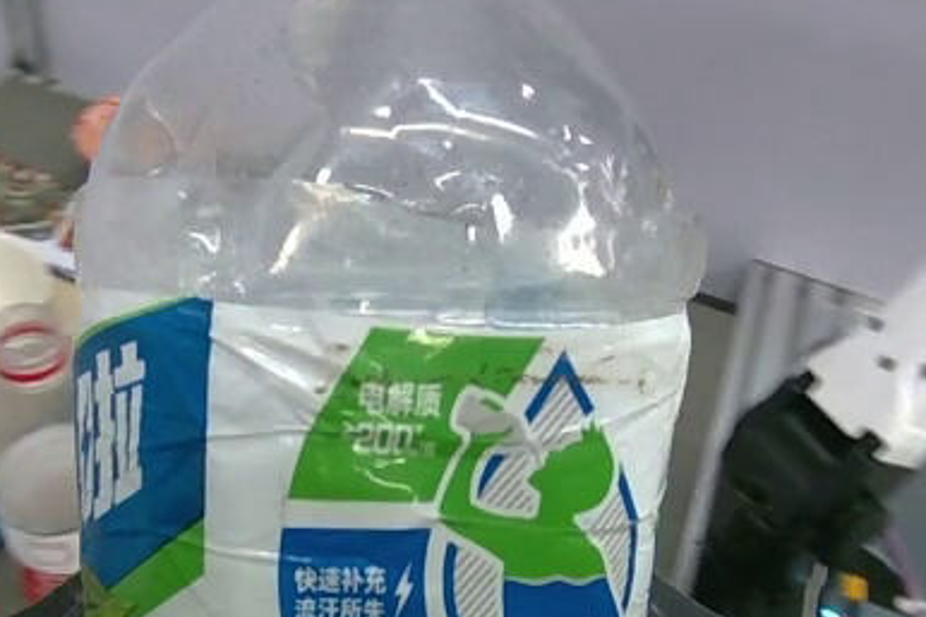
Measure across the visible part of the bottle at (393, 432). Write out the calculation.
True size ≈ 5.5 cm
Endpoints: (80, 432), (670, 432)
Size in the image = 670 − 80 = 590 px
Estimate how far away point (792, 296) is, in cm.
77.2
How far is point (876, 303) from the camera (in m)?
0.776
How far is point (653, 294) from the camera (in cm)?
8.5
